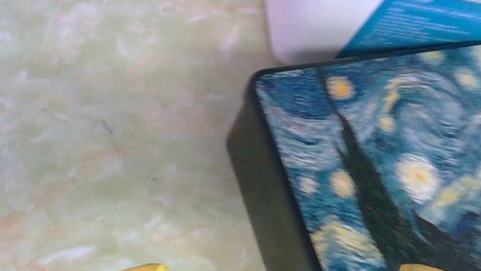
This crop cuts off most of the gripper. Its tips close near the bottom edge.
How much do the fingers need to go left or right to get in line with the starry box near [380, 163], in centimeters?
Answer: right: 5.7 centimeters
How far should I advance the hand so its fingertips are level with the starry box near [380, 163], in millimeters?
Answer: 114 millimeters
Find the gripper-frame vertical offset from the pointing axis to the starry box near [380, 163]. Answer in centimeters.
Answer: down: 3.8 centimeters
